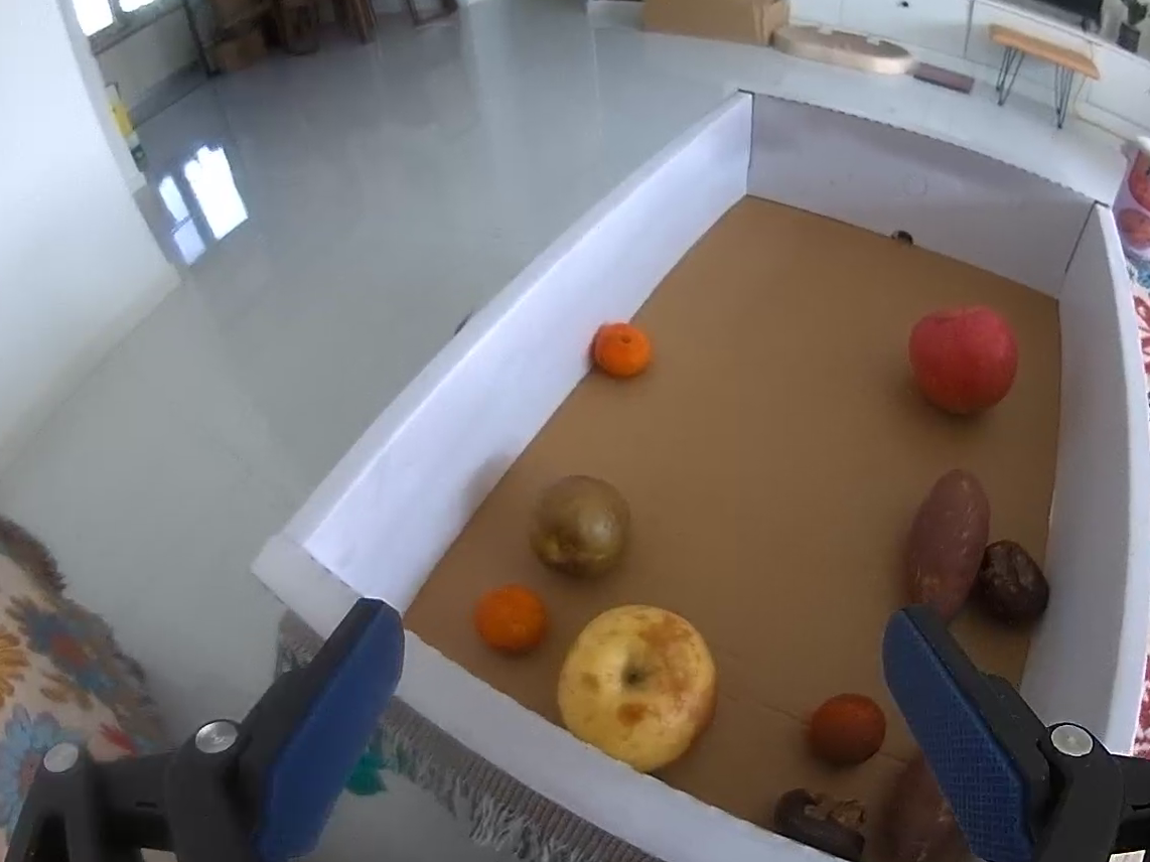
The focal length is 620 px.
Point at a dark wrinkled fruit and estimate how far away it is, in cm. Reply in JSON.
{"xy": [1012, 587], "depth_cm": 24.9}
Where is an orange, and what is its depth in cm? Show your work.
Pixel: (509, 619)
Opposite edges: (510, 584), (510, 653)
Span in the image = 653 - 584 = 69 px
Actual span ≈ 3.1 cm
Depth = focal length * actual span / span in the image = 620 * 3.1 / 69 = 27.9 cm
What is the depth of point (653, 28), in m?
2.43
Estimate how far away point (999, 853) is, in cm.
5.8
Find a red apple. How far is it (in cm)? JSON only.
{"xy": [962, 351], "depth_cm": 30.8}
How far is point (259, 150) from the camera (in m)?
2.08
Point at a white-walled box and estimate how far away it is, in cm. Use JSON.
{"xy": [375, 529], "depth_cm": 24.2}
